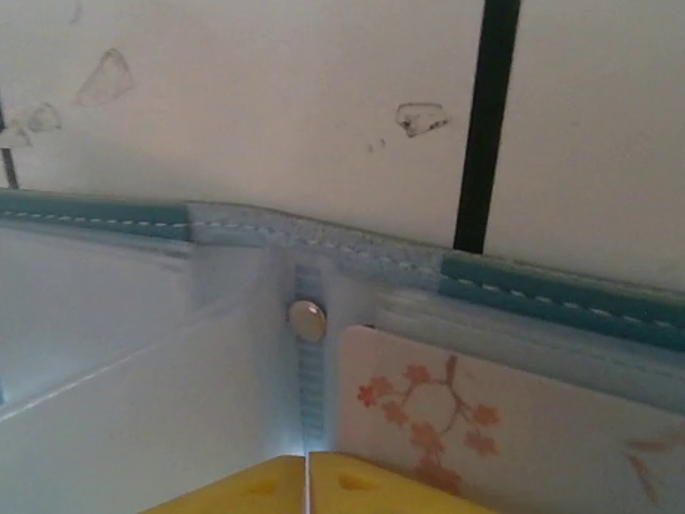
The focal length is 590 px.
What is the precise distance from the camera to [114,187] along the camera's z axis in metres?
0.106

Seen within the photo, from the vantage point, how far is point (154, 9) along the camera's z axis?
87mm

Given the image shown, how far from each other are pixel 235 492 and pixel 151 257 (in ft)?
0.133

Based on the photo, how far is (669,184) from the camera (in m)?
0.063

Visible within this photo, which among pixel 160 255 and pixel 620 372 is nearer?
pixel 620 372

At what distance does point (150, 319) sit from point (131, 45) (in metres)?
0.045

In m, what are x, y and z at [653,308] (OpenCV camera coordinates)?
(0.034, 0.006, 0.067)

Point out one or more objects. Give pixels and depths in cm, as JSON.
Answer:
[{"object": "flower-printed credit card", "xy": [488, 431], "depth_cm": 7.4}]

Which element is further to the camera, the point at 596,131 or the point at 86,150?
the point at 86,150

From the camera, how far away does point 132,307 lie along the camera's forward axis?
0.100 m

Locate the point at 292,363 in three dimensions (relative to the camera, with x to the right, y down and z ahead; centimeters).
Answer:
(-0.8, 1.7, 9.0)

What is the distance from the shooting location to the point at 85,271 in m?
0.105

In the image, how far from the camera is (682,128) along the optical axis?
6.1 cm

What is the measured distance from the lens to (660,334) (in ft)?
0.217

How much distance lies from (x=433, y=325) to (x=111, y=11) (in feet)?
0.229

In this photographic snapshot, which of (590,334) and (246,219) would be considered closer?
(590,334)

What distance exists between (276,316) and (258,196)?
19 mm

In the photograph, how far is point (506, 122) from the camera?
0.226 feet
